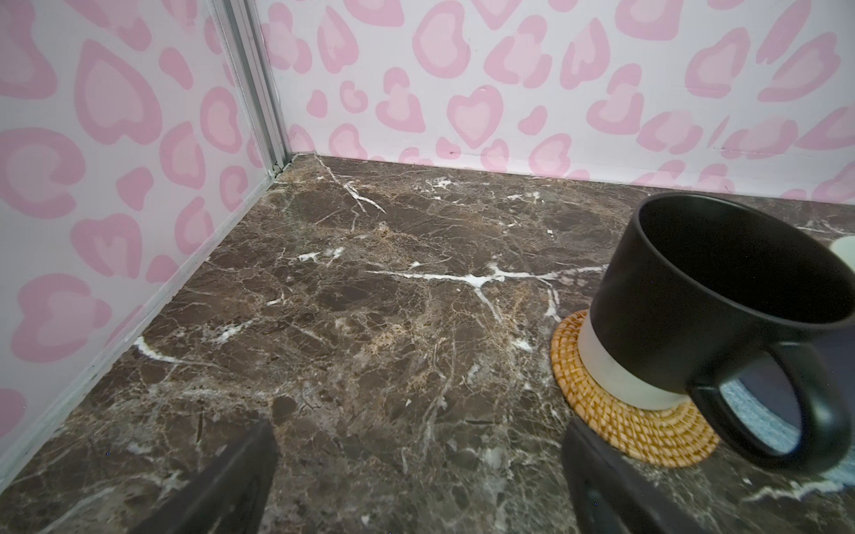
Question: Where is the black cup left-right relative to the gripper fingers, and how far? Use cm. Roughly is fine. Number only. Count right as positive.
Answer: 12

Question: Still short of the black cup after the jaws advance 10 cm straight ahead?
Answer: no

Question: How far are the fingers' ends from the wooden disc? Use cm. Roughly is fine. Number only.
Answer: 18

